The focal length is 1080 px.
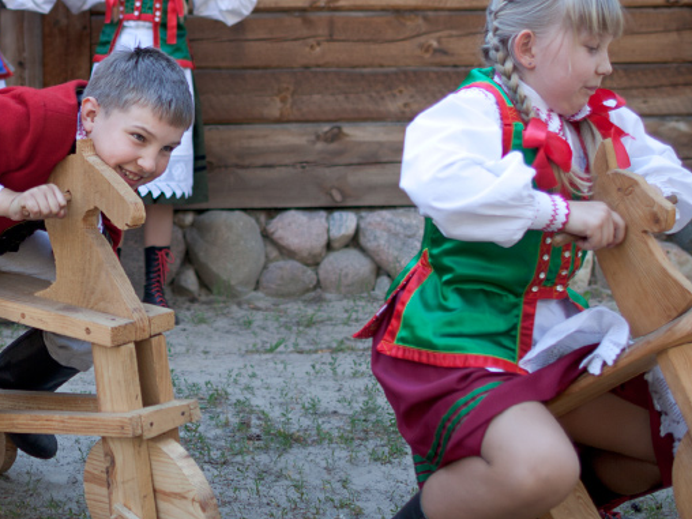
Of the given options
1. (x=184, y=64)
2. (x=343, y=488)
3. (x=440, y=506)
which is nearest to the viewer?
(x=440, y=506)

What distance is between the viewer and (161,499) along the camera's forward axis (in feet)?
7.35

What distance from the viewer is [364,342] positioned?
472cm

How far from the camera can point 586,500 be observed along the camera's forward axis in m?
2.24

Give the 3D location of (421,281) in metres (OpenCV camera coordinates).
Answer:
(0.15, 0.04, 2.21)

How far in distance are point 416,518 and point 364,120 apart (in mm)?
3688

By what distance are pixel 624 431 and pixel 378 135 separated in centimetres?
352

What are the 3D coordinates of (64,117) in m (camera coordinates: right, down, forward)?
(-0.61, -0.31, 2.30)

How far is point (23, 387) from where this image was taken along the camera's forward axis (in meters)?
2.71

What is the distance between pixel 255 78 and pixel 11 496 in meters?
3.19

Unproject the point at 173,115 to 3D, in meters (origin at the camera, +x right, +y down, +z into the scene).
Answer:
(-0.37, -0.31, 2.27)

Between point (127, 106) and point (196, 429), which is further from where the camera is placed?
point (196, 429)

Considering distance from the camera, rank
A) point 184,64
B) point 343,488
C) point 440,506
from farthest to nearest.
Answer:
point 184,64
point 343,488
point 440,506

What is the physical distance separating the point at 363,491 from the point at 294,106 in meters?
3.03

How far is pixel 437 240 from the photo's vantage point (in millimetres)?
2196

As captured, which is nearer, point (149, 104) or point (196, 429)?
point (149, 104)

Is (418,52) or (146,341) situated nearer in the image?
(146,341)

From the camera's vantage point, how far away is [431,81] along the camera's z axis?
567cm

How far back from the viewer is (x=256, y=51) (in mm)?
5482

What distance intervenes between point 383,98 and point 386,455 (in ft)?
9.32

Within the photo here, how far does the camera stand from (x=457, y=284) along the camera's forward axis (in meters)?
2.16

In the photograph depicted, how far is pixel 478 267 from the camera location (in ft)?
7.05

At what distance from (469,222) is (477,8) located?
3890 millimetres
